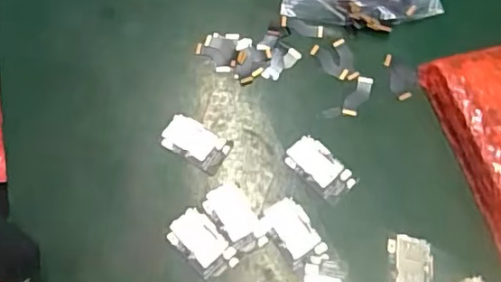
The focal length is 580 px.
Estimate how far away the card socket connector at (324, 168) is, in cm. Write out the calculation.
Edge pixels: (292, 144), (345, 193)
Real span ≈ 4.0 cm
Span in the image = √((345 - 292)² + (193 - 144)²) = 72 px
Distance = focal length · real span / span in the image = 580 · 4.0 / 72 = 32.2 cm
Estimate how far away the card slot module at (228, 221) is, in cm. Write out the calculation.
Edge pixels: (211, 190), (254, 247)
Real span ≈ 3.8 cm
Span in the image = √((254 - 211)² + (247 - 190)²) = 71 px
Distance = focal length · real span / span in the image = 580 · 3.8 / 71 = 31.0 cm
